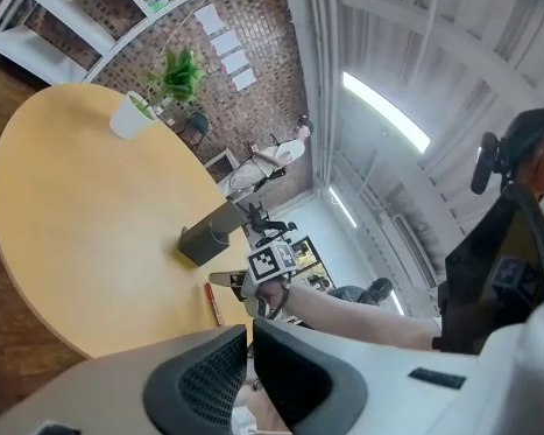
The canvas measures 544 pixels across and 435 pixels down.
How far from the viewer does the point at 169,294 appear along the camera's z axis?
0.878ft

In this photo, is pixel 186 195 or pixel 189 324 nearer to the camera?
pixel 189 324

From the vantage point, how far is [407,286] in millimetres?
3274

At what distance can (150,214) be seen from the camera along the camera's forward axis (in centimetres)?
33.8

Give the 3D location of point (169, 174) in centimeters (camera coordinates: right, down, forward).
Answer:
(-33.1, -14.9, 51.6)

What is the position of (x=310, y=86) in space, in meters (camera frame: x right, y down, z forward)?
(0.639, -2.048, 2.481)

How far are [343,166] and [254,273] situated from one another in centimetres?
401.0

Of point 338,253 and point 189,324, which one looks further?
point 338,253

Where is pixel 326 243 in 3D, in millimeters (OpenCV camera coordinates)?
(1441, 652, 4529)

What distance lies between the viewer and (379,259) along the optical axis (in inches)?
154.95

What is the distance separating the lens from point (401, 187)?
100.72 inches

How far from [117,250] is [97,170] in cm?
17.0

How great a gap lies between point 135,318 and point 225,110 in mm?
2638

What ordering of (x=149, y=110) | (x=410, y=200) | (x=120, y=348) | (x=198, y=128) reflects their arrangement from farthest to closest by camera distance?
(x=410, y=200) → (x=198, y=128) → (x=149, y=110) → (x=120, y=348)

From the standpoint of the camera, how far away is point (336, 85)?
2.135 m

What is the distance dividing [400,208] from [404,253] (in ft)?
2.582

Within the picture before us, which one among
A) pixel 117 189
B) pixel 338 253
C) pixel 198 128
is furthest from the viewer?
pixel 338 253

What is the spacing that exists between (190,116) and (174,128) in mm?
274

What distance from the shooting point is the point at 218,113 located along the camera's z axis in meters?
2.194

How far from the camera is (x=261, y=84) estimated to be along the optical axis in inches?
84.02

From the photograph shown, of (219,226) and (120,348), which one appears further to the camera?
(219,226)

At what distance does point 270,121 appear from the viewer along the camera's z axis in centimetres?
279.9

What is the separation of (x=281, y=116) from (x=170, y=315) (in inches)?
125.35
